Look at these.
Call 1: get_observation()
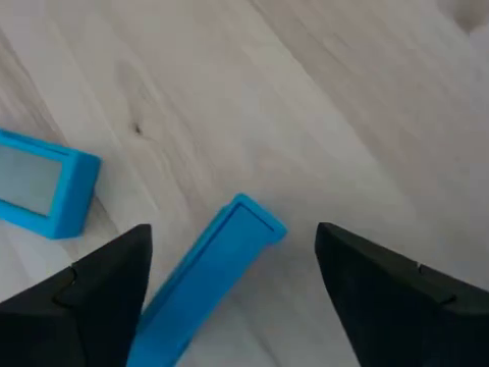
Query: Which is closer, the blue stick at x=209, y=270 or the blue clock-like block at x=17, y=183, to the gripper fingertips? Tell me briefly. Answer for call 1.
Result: It's the blue stick.
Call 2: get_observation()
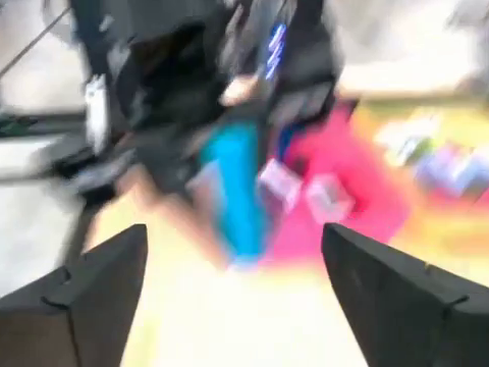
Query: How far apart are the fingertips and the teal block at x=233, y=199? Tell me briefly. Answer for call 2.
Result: It measures 0.057 meters.
